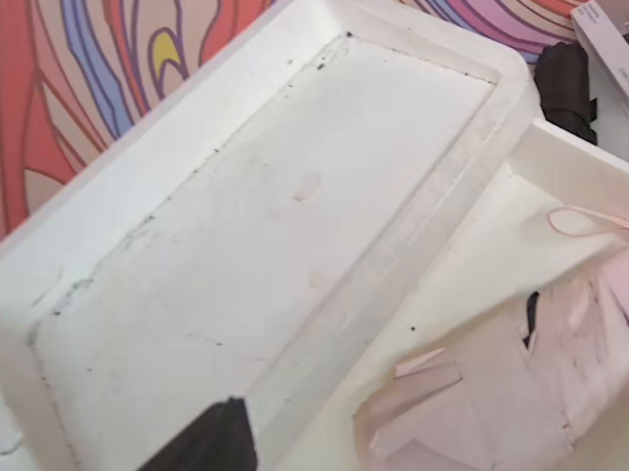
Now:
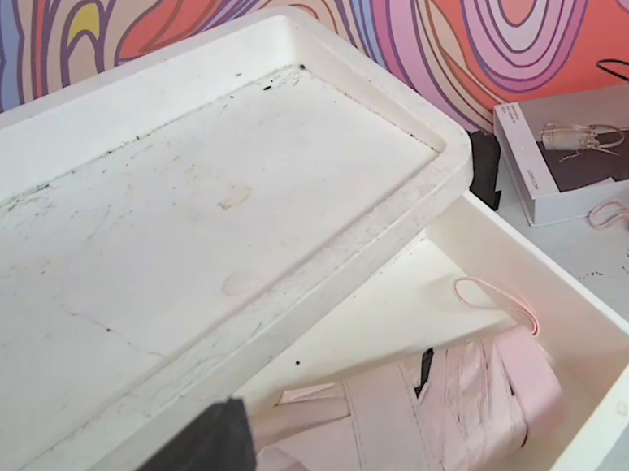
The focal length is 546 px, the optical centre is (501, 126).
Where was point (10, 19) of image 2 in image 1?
[103, 68]
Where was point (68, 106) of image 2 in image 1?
[147, 137]
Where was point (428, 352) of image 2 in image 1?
[533, 296]
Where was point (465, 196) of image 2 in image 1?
[535, 124]
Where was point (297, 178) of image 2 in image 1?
[361, 151]
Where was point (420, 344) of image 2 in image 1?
[527, 287]
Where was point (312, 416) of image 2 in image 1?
[426, 386]
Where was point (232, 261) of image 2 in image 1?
[314, 253]
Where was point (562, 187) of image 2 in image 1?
out of view
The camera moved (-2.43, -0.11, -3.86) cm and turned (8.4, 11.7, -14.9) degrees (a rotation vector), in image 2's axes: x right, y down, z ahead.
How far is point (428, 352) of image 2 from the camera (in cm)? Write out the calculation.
In image 1: (533, 296)
Lens distortion: small, but non-square pixels can throw off triangulation
Depth ≈ 28.9 cm
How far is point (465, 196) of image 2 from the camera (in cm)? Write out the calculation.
In image 1: (535, 124)
Lens distortion: small
Without the rotation = (535, 124) rotated by (-8.4, -11.7, 14.9) degrees = (413, 199)
Parallax in x = 413 − 465 = -52 px
Pixels from centre = 413 − 501 = -88 px
Depth = (focal length × move right − pixels from centre × move ahead) ÷ parallax = (546 × (-2.43) − (-88) × (-3.86)) ÷ (-52) = (-1326.78 − 339.68) ÷ (-52) = -1666.46 ÷ (-52) = 32.0 cm
